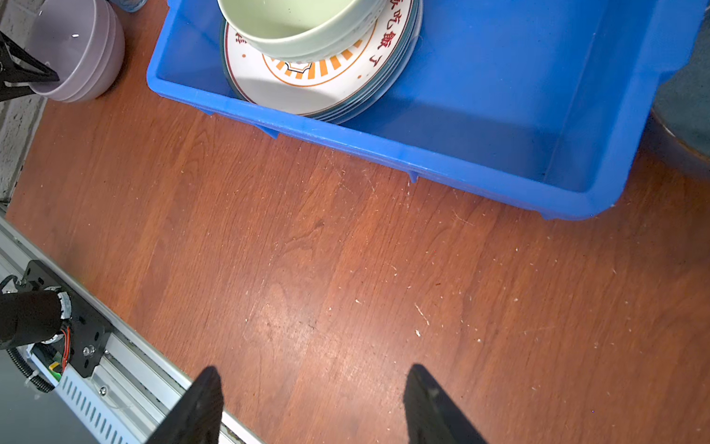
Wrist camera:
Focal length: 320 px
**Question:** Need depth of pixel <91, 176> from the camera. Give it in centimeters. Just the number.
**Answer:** 42.2

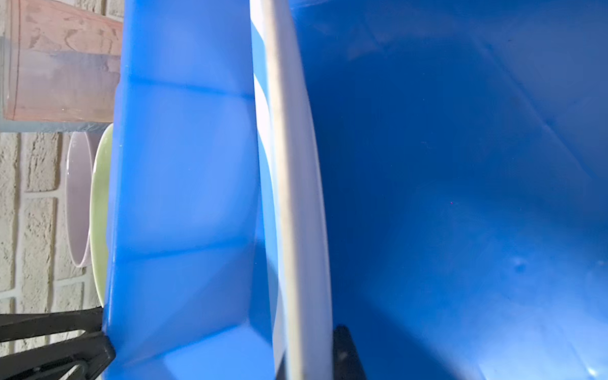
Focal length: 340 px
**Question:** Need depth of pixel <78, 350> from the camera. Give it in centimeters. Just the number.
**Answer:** 20.1

